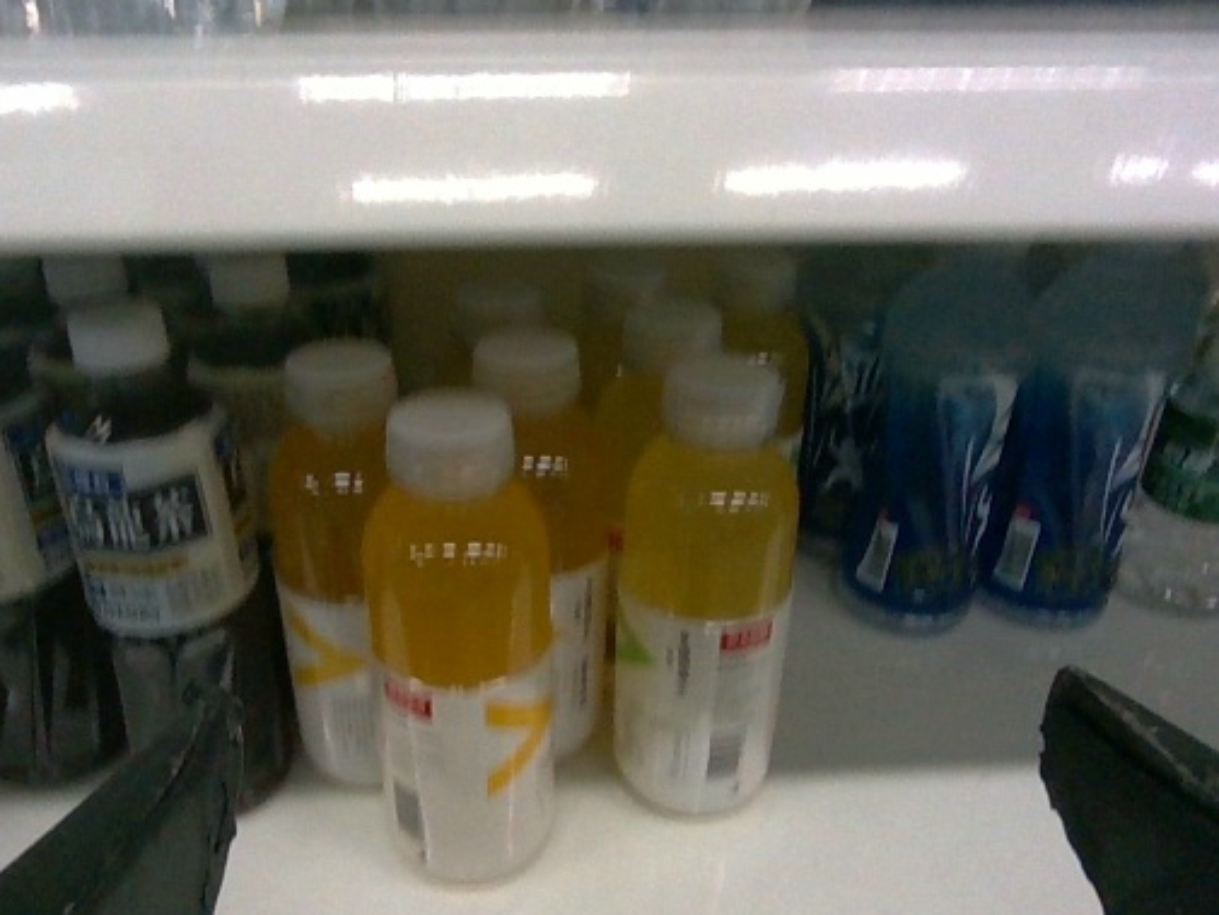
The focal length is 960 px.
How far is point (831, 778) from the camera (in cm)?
41.5
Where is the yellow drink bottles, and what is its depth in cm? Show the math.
Location: (457, 619)
Opposite edges: (370, 640), (551, 633)
Size in the image = √((551 - 370)² + (640 - 633)²) = 181 px
Actual size ≈ 6.0 cm
Depth = focal length · actual size / size in the image = 960 · 6.0 / 181 = 31.8 cm
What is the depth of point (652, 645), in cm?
35.4
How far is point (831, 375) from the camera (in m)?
0.51
